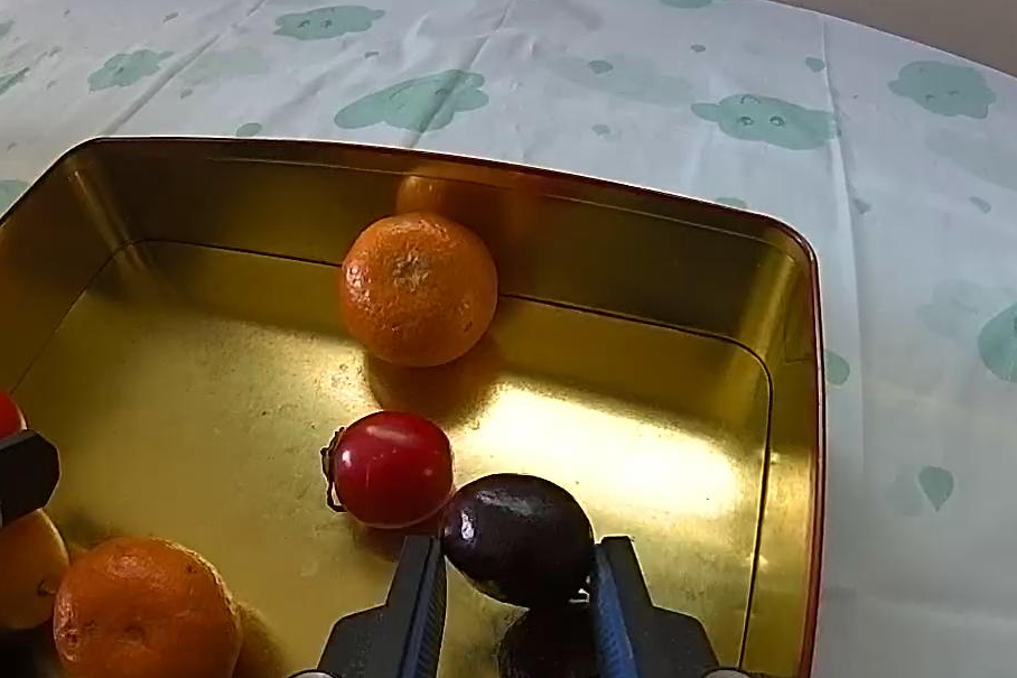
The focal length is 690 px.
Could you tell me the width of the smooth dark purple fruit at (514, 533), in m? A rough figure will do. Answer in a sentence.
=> Edge to edge, the smooth dark purple fruit at (514, 533) spans 0.03 meters.
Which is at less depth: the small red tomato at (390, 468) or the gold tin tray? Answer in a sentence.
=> For the small red tomato at (390, 468) versus the gold tin tray, closer to the camera is the small red tomato.
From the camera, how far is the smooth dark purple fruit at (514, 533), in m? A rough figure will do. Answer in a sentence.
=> The smooth dark purple fruit at (514, 533) appears at a camera distance of 0.11 meters.
